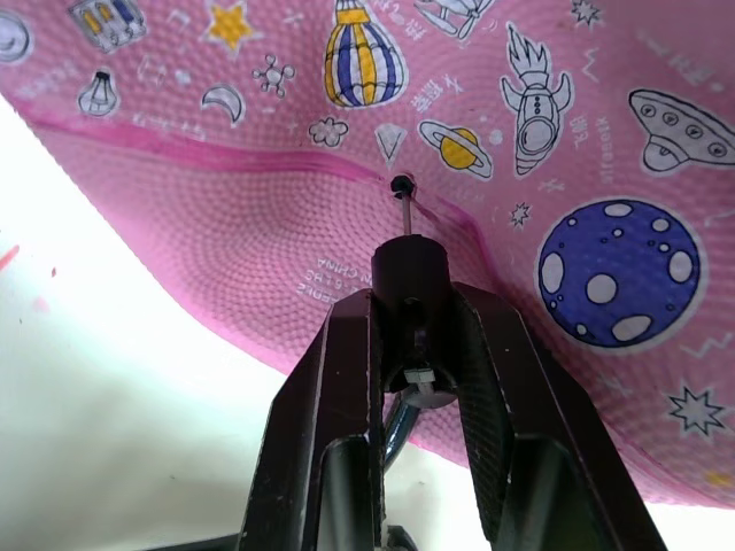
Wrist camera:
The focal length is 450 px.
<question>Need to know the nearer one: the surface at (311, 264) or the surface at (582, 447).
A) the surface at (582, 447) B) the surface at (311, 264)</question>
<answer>A</answer>
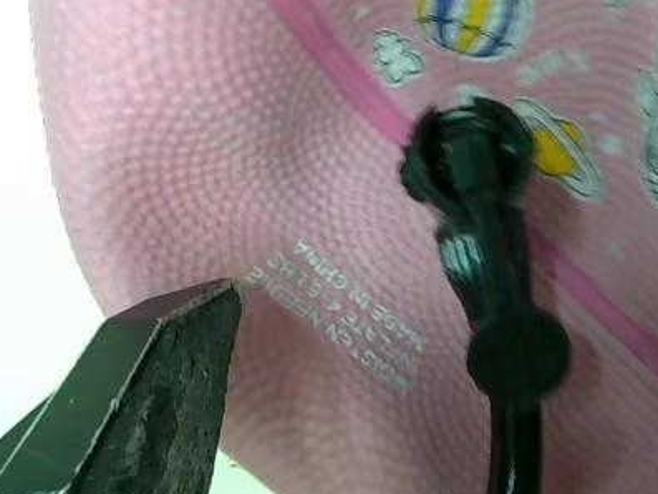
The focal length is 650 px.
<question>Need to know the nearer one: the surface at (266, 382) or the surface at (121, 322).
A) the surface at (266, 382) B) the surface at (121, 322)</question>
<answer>B</answer>
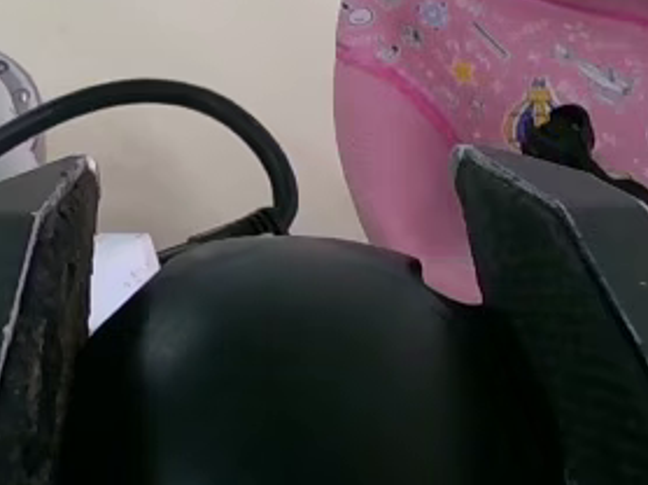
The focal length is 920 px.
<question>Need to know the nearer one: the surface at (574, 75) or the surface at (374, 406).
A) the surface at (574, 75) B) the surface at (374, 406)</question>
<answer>B</answer>
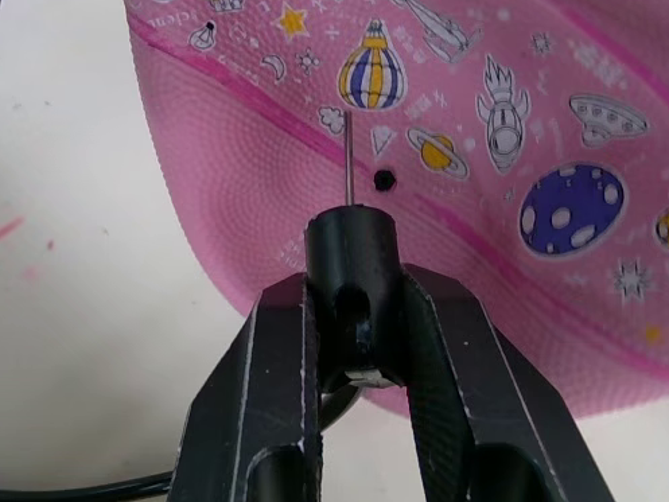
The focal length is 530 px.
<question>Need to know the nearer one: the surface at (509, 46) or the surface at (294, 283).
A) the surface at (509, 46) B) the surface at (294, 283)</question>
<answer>B</answer>
